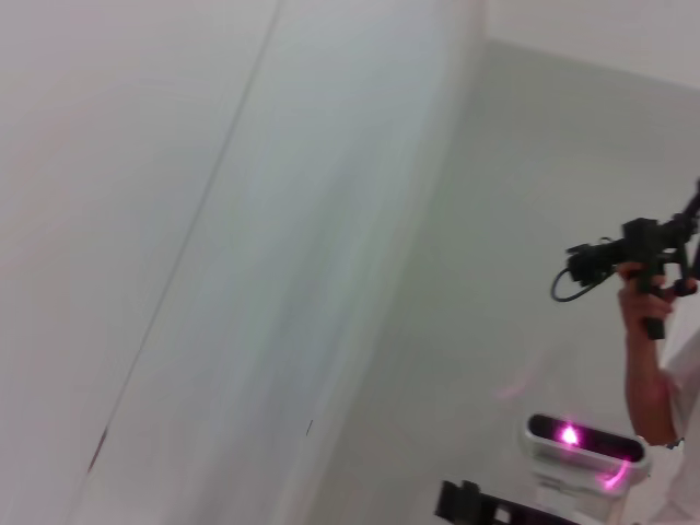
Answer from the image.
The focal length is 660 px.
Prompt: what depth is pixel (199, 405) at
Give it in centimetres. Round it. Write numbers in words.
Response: Eighty-two centimetres

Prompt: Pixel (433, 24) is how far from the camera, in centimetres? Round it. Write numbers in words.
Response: One hundred twenty centimetres

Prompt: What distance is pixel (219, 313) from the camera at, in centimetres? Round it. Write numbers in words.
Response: Seventy-eight centimetres

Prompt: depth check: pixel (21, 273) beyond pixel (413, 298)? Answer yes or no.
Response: No

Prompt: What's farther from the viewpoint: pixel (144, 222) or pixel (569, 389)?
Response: Pixel (569, 389)

